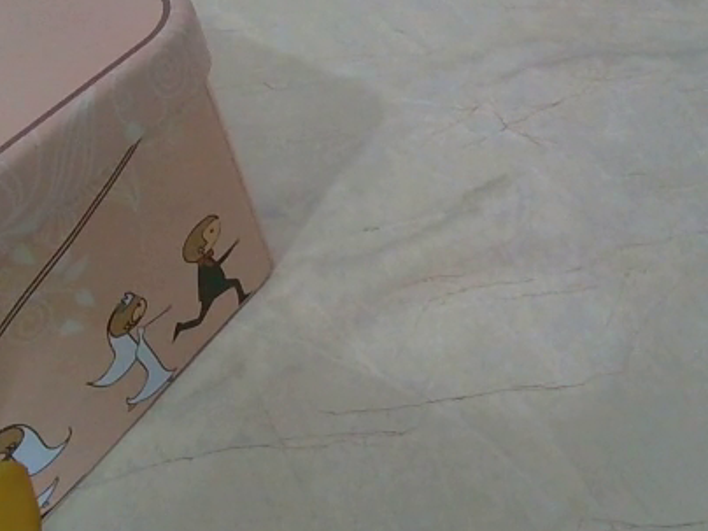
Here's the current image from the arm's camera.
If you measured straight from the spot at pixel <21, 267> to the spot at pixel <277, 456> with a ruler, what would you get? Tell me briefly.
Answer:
Somewhere around 74 mm.
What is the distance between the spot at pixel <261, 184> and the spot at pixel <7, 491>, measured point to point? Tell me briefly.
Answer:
Estimated: 142 mm.
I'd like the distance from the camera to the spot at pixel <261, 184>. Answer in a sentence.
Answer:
It's 220 mm away.
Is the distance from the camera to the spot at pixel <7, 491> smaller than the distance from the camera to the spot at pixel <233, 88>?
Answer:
Yes.
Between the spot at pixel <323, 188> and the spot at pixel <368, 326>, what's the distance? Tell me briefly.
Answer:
~53 mm
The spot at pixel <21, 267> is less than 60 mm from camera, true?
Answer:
No.
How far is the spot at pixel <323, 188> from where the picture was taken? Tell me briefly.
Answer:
Roughly 216 mm.
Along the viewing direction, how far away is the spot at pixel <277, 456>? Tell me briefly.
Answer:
167 mm, roughly.
